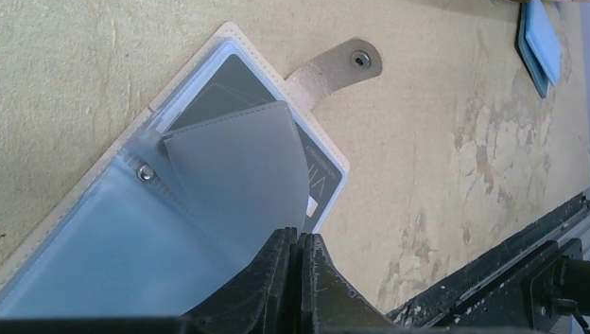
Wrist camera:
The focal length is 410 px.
the spot at pixel (570, 201) distance to camera - 552 millimeters
range the spot at pixel (135, 146) to the spot at pixel (54, 169) - 29 millimeters
the spot at pixel (100, 260) depth value - 153 millimeters
d(the spot at pixel (570, 201), the spot at pixel (100, 260)) - 612 millimeters
the spot at pixel (50, 159) depth estimate - 144 millimeters
camera depth of the spot at pixel (506, 106) - 406 millimeters
